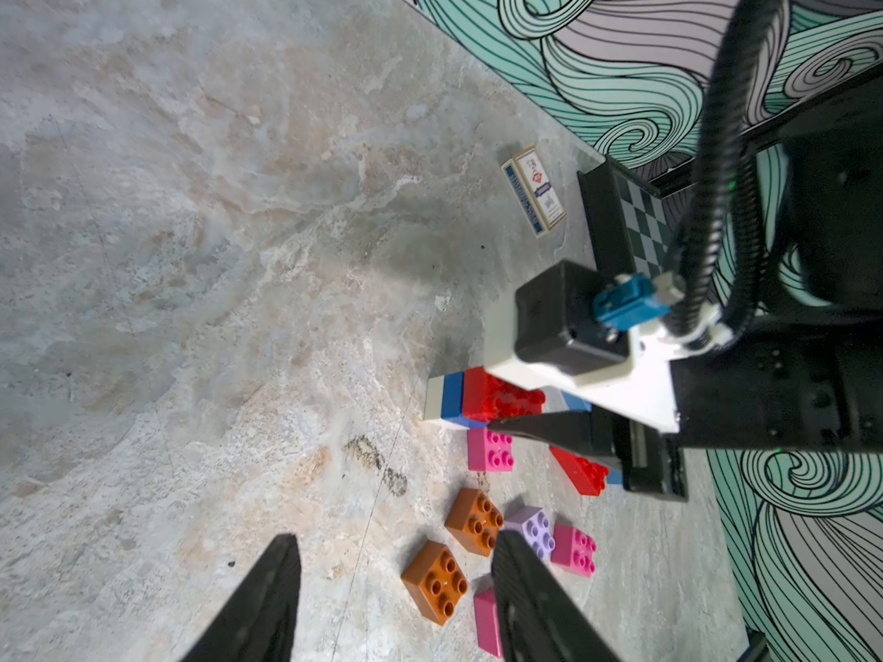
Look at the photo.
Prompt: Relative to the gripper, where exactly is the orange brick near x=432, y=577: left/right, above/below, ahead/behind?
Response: right 24mm, down 150mm and forward 86mm

